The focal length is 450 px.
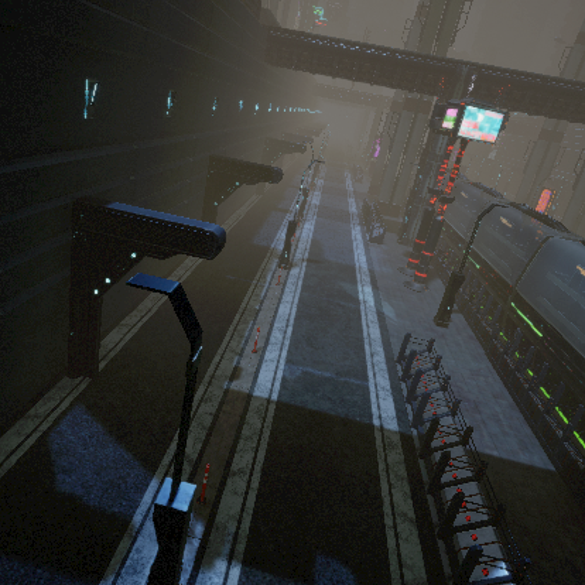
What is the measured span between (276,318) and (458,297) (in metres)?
10.7

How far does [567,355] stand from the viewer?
16.4 m

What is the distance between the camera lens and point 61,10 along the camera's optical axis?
8102mm

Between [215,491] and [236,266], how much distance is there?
45.2 ft

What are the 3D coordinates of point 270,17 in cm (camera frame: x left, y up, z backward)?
(171, 2057, -3284)

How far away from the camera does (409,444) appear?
12.7 metres

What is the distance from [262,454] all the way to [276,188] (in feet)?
118

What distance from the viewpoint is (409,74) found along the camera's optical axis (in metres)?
28.5

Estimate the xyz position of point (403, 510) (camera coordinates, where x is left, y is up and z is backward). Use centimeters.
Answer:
(-243, -485, -1054)

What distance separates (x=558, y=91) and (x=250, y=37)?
18826 millimetres

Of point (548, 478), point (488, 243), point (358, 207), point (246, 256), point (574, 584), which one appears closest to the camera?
point (574, 584)

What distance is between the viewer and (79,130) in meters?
10.1

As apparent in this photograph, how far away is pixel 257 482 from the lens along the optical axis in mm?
10272

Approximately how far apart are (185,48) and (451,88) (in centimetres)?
2019

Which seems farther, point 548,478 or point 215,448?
point 548,478

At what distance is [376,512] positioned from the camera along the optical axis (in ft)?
33.9

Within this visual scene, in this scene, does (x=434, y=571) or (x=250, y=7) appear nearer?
(x=434, y=571)

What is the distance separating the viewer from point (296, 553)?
8.93 m

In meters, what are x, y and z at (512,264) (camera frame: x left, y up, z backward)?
(-12.20, 1.61, -26.30)

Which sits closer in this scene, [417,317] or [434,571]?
[434,571]

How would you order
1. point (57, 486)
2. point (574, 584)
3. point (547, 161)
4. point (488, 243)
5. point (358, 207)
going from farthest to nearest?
point (547, 161)
point (358, 207)
point (488, 243)
point (574, 584)
point (57, 486)

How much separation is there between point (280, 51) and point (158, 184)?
18.1 metres

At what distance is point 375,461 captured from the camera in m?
11.8
